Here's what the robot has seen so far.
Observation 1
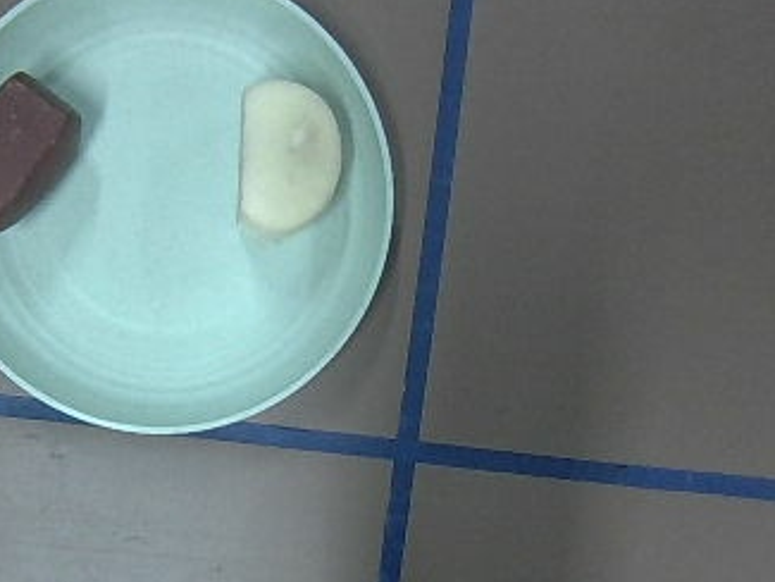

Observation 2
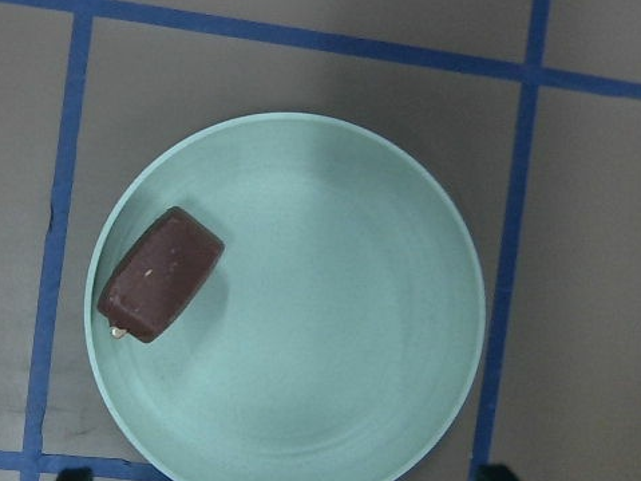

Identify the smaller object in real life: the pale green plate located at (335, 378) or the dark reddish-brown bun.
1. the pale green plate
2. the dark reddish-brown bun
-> 2. the dark reddish-brown bun
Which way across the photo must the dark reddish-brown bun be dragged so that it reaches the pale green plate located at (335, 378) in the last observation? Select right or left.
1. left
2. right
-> 2. right
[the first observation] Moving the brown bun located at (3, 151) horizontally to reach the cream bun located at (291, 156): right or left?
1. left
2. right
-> 2. right
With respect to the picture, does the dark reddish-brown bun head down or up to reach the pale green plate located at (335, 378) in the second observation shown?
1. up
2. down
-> 2. down
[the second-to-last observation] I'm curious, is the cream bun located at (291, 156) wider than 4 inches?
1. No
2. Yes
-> 1. No
